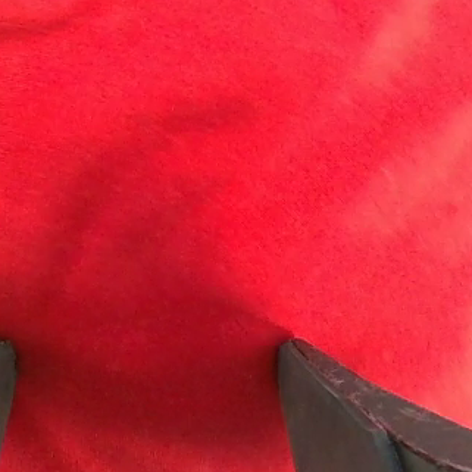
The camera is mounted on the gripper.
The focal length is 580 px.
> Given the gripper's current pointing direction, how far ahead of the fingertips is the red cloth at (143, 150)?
2.6 cm
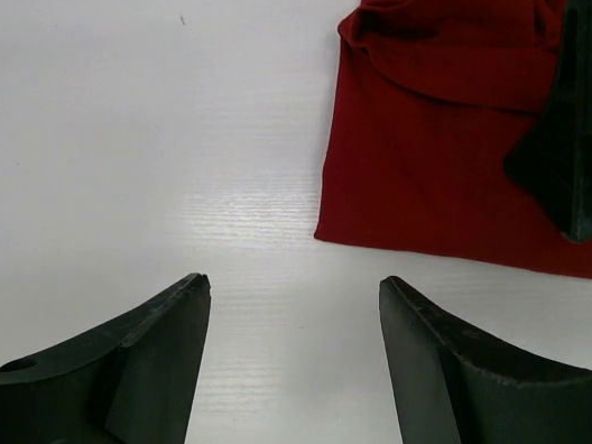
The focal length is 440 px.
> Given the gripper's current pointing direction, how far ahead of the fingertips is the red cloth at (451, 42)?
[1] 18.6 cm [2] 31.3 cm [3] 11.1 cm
[1] 18.6 cm
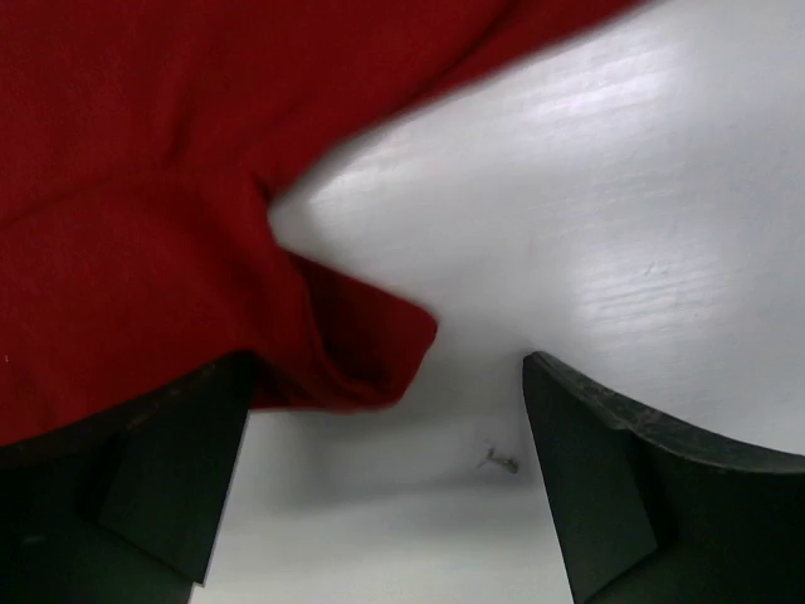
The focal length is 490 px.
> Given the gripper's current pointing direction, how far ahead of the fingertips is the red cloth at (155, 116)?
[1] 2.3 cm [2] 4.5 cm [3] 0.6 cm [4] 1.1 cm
[2] 4.5 cm
